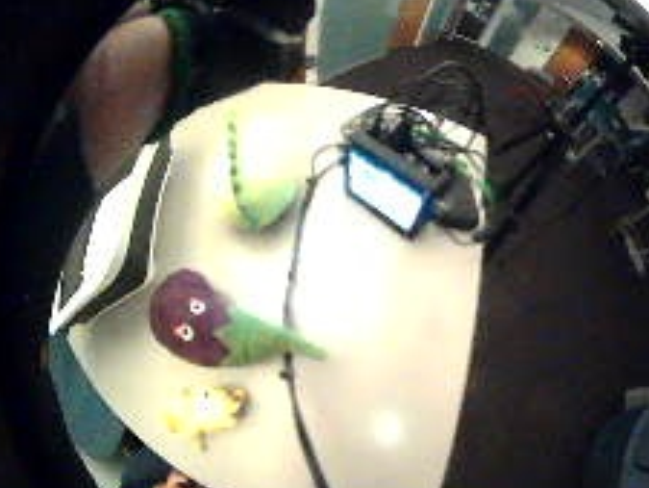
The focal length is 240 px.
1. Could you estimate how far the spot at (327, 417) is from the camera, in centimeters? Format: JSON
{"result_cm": 22}
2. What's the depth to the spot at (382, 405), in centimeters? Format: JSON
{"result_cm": 22}
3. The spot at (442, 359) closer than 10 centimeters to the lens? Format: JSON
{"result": false}
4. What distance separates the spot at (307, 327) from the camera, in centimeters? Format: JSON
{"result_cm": 27}
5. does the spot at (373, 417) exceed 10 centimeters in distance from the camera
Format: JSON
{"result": true}
